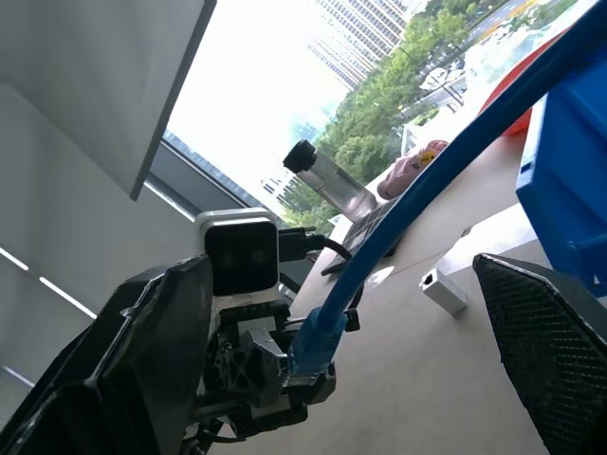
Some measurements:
Query: For this photo, is pixel column 335, row 319 or pixel column 286, row 330 closer to the camera? Answer in JSON.
Result: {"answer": "pixel column 335, row 319"}
Query: Pixel column 365, row 200 closer than pixel column 241, row 313? Answer in JSON.
Result: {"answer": false}
Query: Looking at this photo, would you say pixel column 436, row 308 is nearer to the camera than pixel column 178, row 288? Answer in JSON.
Result: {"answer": false}
Query: Work out how far pixel column 172, row 437 is from the camera's viewpoint. Use inches. Answer in JSON.
Result: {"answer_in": 2.8}
Query: Give me the direct distance from pixel column 286, row 330 to pixel column 436, row 308. Use inches. Answer in JSON.
Result: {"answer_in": 7.3}
